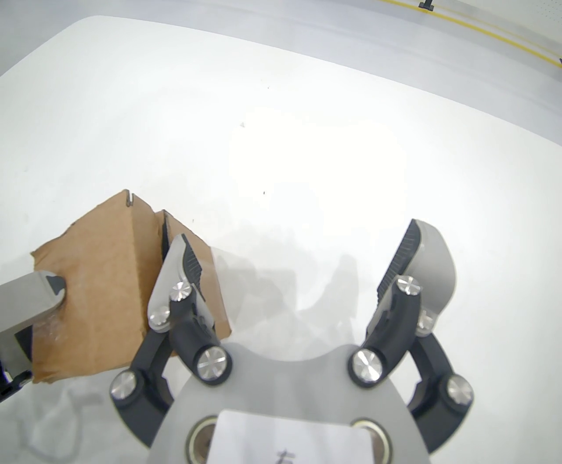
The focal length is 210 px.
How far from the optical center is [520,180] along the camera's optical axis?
250 millimetres

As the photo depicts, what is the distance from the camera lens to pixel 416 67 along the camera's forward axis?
147.3cm

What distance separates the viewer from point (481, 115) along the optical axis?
0.967 ft

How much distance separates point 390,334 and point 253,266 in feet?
0.468

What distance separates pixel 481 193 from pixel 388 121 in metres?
0.140

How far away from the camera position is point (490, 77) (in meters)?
1.490

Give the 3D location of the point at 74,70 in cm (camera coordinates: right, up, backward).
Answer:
(-36.3, 25.0, -31.4)

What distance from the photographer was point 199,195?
0.222m

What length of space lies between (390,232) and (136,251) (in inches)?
8.29

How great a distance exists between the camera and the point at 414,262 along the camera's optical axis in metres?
0.077

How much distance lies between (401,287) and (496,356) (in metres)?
0.192

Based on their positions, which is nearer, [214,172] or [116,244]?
[116,244]

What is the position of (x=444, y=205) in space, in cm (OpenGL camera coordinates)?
(17.0, 1.5, -22.9)

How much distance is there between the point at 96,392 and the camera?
0.471 feet

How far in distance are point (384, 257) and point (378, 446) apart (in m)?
0.174

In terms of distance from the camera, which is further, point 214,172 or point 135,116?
point 135,116

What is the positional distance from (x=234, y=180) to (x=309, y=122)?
4.98 inches

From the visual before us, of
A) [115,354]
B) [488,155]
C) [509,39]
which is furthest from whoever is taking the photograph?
[509,39]

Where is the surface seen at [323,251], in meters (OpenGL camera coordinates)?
(0.034, -0.030, -0.202)

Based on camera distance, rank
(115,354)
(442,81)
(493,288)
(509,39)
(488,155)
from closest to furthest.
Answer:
(115,354)
(493,288)
(488,155)
(442,81)
(509,39)

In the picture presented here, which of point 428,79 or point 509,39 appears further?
point 509,39

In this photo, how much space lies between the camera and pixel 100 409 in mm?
139

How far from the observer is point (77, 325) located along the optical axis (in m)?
0.097
